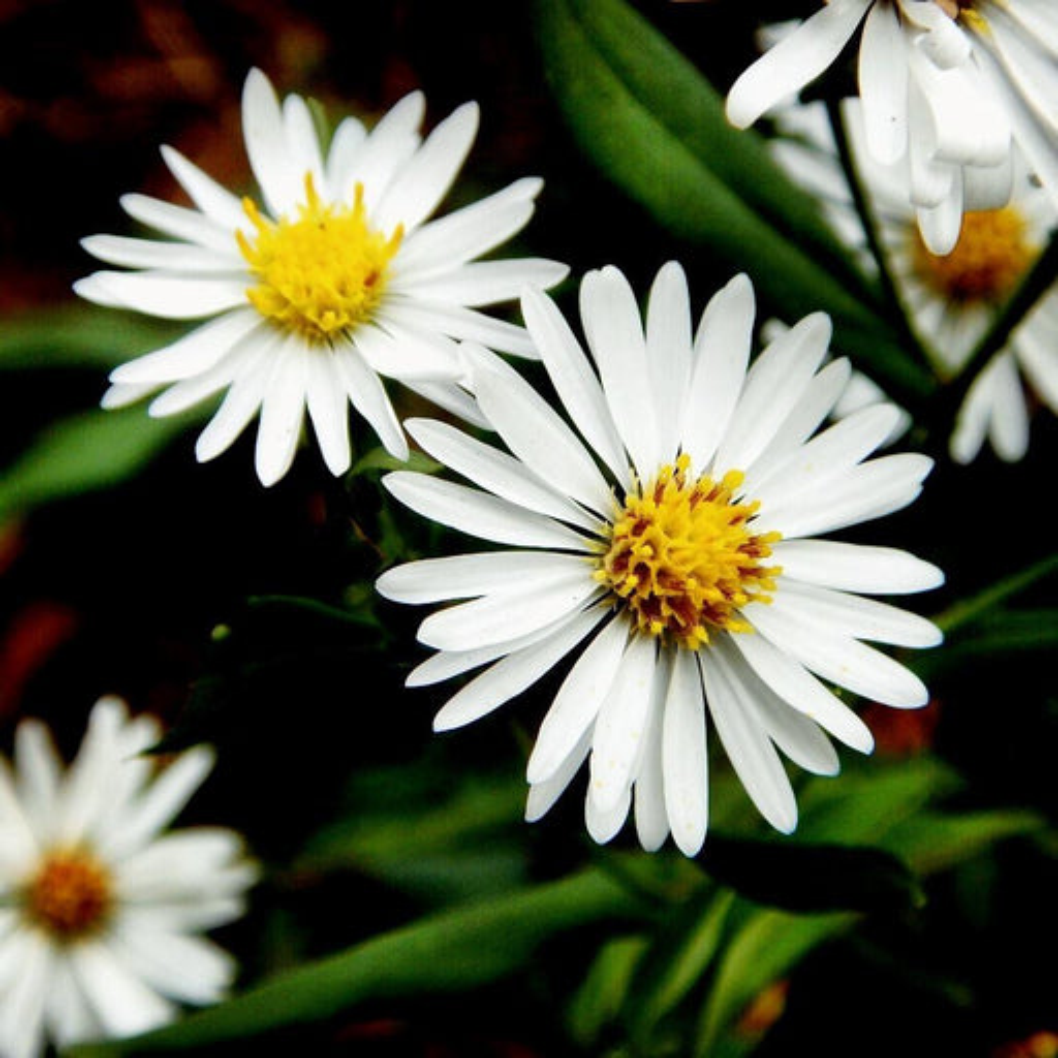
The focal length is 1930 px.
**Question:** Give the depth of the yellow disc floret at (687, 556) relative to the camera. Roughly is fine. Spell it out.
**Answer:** Ninety-eight millimetres

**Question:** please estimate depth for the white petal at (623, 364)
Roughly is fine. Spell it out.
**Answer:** Ninety-five millimetres

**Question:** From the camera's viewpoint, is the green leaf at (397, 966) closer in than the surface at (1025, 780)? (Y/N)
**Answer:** Y

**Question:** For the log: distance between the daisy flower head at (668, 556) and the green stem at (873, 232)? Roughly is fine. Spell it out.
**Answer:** Twenty-six millimetres

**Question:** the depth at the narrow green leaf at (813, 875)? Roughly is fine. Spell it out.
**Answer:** One hundred one millimetres

